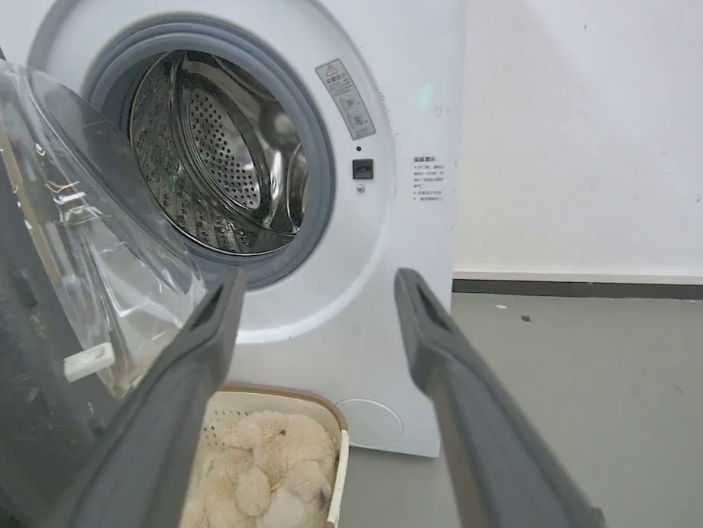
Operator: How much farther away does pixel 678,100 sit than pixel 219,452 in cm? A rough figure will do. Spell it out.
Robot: Twenty-three centimetres.
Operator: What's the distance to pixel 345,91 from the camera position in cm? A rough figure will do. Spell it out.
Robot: Thirty-eight centimetres.
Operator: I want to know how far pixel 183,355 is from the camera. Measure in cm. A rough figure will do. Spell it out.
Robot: Eight centimetres.
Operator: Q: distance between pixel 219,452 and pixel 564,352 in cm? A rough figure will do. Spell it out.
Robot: Seventy-two centimetres.
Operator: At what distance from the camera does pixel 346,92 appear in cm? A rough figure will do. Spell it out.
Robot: Thirty-eight centimetres.
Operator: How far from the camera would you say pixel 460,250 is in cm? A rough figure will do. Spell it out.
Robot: Ninety-seven centimetres.
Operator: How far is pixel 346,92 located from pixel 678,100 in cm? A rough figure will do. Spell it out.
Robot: Seventy-six centimetres.
